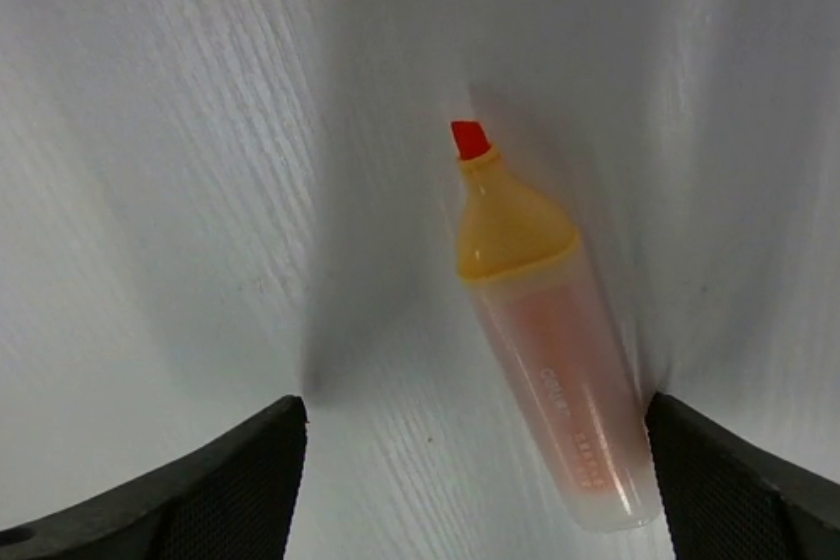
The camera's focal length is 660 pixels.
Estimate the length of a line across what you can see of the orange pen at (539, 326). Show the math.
True size: about 2.4 cm
Edge pixels: (493, 347), (601, 299)
Size in the image = sqrt((601 - 493)^2 + (347 - 299)^2) = 118 px
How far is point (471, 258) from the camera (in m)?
0.122
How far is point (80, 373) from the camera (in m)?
0.153
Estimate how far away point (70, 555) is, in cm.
6.6
